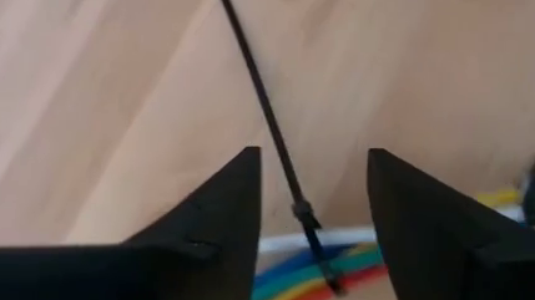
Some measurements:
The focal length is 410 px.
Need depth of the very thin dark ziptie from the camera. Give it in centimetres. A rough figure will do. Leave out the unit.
15
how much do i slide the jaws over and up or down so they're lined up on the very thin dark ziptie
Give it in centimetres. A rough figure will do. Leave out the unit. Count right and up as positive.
0, -3
